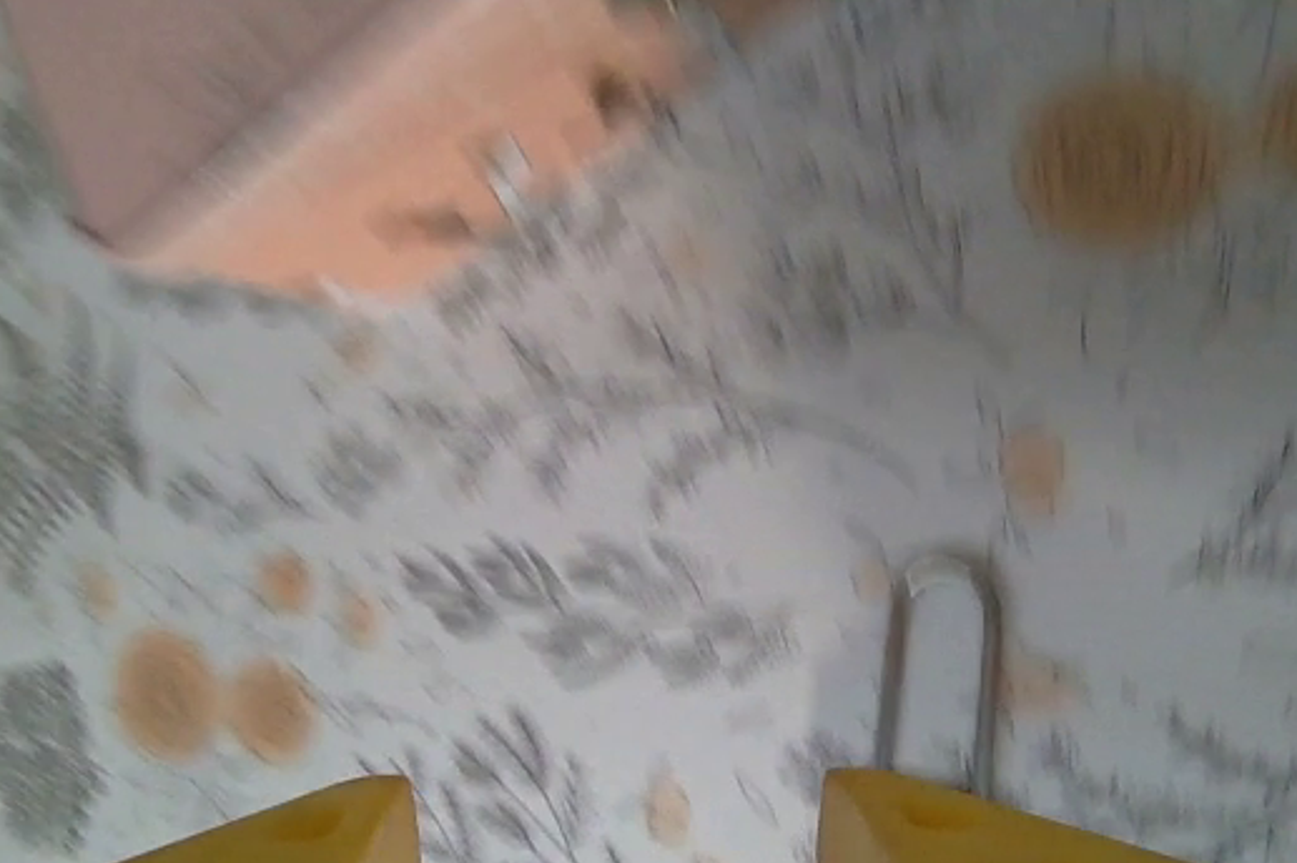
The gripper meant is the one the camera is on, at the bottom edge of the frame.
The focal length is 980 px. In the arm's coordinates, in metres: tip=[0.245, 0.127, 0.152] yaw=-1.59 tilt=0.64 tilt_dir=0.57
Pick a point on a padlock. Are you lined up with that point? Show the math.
Padlock: pixel (939, 661)
Spot straight below the gripper: (846, 647)
Offset right in the image ~ 0.020 m
Offset up in the image ~ -0.003 m
Image right, in the arm's axes = (cos(yaw), sin(yaw)) = (cos(-1.59), sin(-1.59)) = (-0.019, -1.000)
Image up, in the arm's axes = (-sin(yaw), cos(yaw)) = (1.000, -0.019)
Move = offset right * image right + offset up * image up = 0.020 * (-0.019, -1.000) + (-0.003) * (1.000, -0.019) = (-0.003, -0.020) m
Goal = tip + move = (0.245, 0.127) + (-0.003, -0.020) = (0.242, 0.107) m
Length of the move = sqrt((-0.003)**2 + (-0.020)**2) = 0.02022 m
Lined up (within 0.02 m)? 0.02022 >= 0.02, so no
